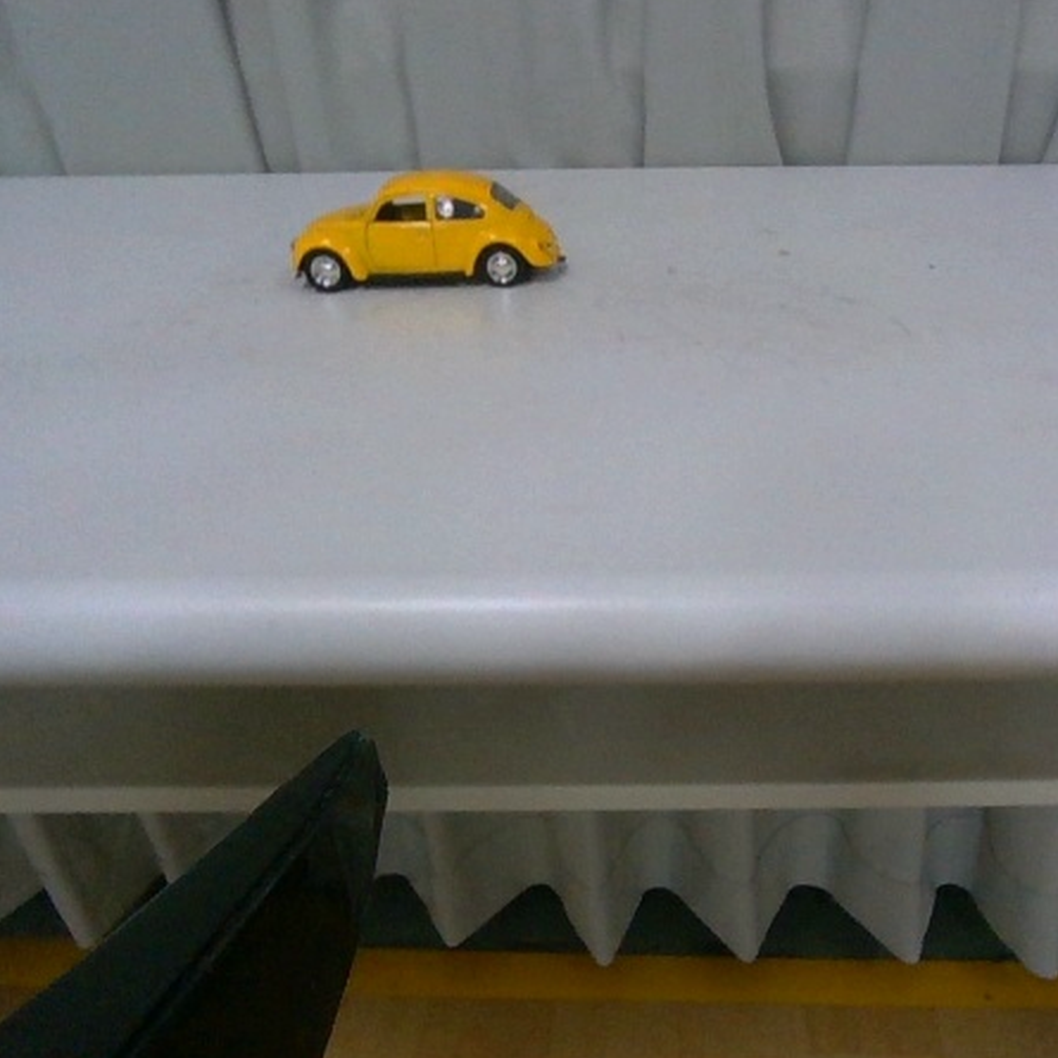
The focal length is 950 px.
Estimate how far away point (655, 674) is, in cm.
23.9
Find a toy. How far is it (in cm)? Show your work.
Position in the image: (431, 222)
Opposite edges: (302, 233), (549, 226)
Apparent span = √((549 − 302)² + (233 − 226)²) = 247 px
Real span ≈ 11.5 cm
Distance = focal length × real span ÷ apparent span = 950 × 11.5 ÷ 247 = 44.2 cm
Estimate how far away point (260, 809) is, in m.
0.085
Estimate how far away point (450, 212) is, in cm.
43.6
